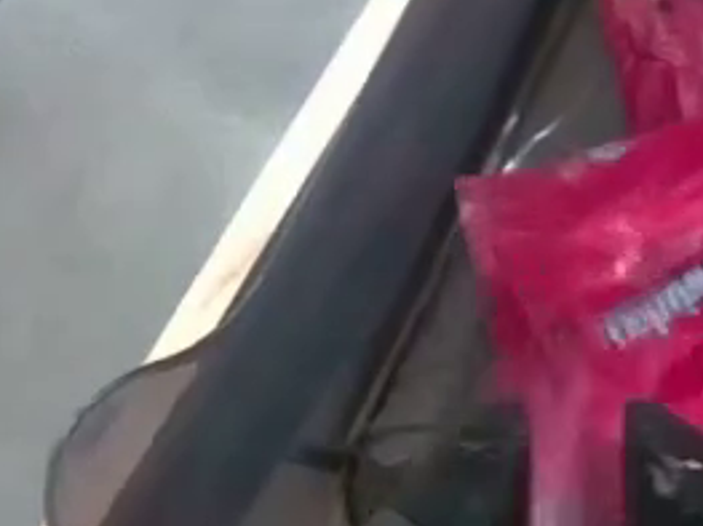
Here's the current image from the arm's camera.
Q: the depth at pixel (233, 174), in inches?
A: About 50.9 in.
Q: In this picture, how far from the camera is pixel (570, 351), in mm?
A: About 141 mm.
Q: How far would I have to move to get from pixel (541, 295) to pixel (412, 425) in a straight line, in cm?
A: About 5.4 cm.
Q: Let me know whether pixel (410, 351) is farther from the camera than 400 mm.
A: No.
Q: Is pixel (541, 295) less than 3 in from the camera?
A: No.
